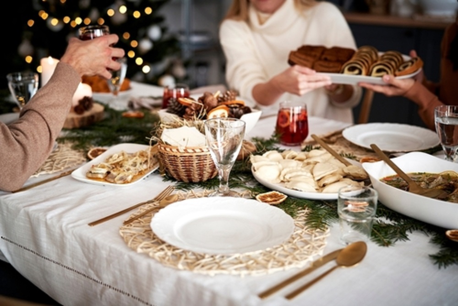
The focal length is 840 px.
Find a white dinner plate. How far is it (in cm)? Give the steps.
Pixel: (222, 226)
Edges: (150, 224), (293, 227)
Span in pixels = sqrt((293 - 150)^2 + (227 - 224)^2) = 143 px
True span ≈ 28.5 cm
Distance = focal length * true span / span in pixels = 840 * 28.5 / 143 = 167.4 cm
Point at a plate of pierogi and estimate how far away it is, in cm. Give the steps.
Pixel: (307, 173)
Edges: (252, 168), (366, 178)
Span in pixels = sqrt((366 - 252)^2 + (178 - 168)^2) = 114 px
True span ≈ 26.1 cm
Distance = focal length * true span / span in pixels = 840 * 26.1 / 114 = 192.3 cm
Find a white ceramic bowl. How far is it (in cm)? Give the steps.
Pixel: (245, 117)
Edges: (159, 116), (258, 119)
Span in pixels = sqrt((258 - 159)^2 + (119 - 116)^2) = 99 px
True span ≈ 25.8 cm
Distance = focal length * true span / span in pixels = 840 * 25.8 / 99 = 218.9 cm
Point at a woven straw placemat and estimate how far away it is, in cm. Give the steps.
Pixel: (226, 262)
Edges: (127, 244), (321, 253)
Span in pixels = sqrt((321 - 127)^2 + (253 - 244)^2) = 194 px
True span ≈ 36.7 cm
Distance = focal length * true span / span in pixels = 840 * 36.7 / 194 = 158.9 cm
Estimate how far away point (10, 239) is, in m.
1.925
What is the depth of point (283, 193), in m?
1.869
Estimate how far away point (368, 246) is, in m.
1.643
